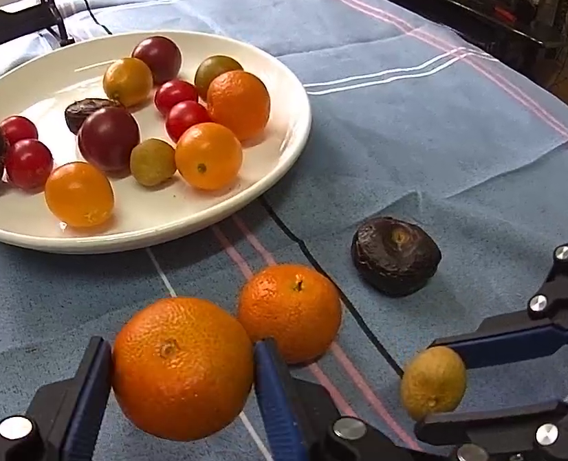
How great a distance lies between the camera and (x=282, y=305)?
0.538 ft

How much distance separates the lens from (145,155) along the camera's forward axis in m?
0.222

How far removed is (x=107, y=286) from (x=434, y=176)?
222 mm

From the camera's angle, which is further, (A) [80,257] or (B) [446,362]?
(A) [80,257]

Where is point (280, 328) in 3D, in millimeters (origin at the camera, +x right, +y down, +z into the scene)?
(0, 38, 163)

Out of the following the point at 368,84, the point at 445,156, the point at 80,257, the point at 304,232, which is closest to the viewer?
the point at 80,257

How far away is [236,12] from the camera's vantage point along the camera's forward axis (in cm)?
47.4

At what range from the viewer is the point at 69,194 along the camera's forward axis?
190 millimetres

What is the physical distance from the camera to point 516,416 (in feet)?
0.362

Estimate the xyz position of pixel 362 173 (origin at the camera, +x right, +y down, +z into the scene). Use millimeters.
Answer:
(53, -37, 274)

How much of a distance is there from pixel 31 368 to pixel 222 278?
0.102 metres

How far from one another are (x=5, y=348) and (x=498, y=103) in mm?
438

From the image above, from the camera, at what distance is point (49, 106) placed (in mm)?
291

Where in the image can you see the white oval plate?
(181, 211)

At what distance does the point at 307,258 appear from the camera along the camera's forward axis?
221mm

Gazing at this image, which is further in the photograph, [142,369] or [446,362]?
[446,362]

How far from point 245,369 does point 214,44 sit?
29.7cm

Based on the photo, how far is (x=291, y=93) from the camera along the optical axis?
28.2 centimetres
